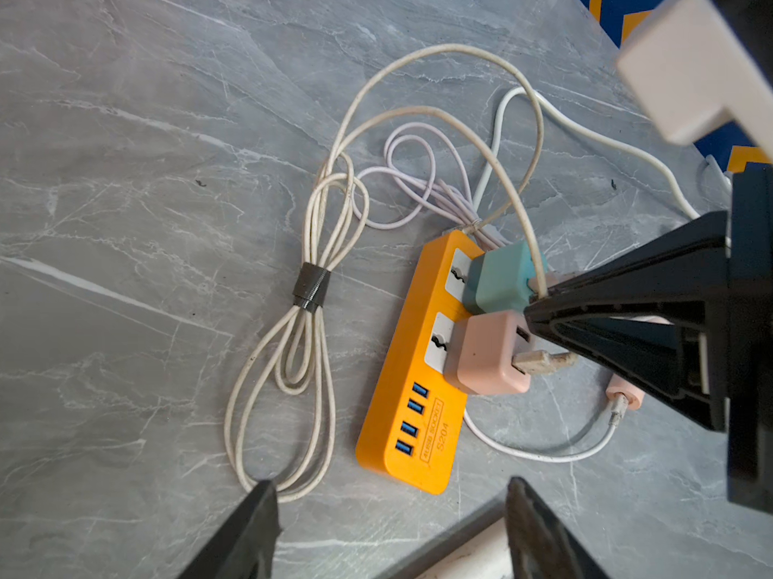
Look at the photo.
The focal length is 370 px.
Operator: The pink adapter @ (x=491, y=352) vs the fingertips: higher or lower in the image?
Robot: higher
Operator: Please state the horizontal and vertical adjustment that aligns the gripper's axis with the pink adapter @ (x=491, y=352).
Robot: 56 millimetres to the right; 36 millimetres down
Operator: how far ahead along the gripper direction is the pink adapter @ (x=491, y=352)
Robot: roughly 110 millimetres
